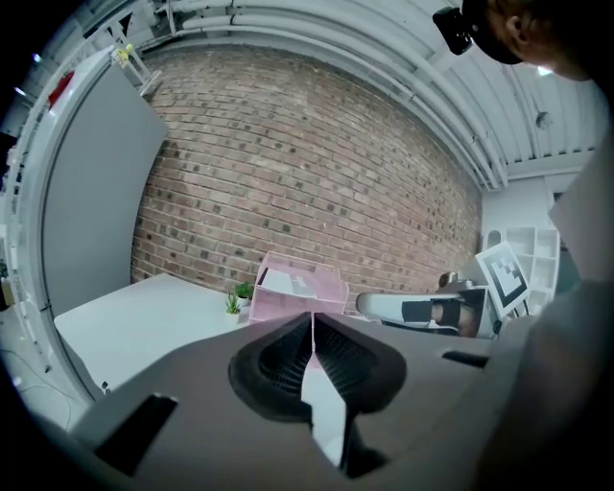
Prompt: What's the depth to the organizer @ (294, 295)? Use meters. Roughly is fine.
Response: 0.32 m.

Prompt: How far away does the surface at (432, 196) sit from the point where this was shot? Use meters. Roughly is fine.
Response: 0.94 m.

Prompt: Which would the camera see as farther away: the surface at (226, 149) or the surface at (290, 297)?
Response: The surface at (226, 149).

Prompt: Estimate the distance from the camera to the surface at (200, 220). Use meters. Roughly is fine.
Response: 0.60 m.

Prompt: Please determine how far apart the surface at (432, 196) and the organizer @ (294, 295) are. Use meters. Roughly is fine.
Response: 1.32 m.

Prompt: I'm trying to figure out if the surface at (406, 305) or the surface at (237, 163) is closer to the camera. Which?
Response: The surface at (406, 305).

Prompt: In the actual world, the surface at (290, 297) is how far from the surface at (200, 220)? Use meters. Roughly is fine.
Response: 0.61 m.

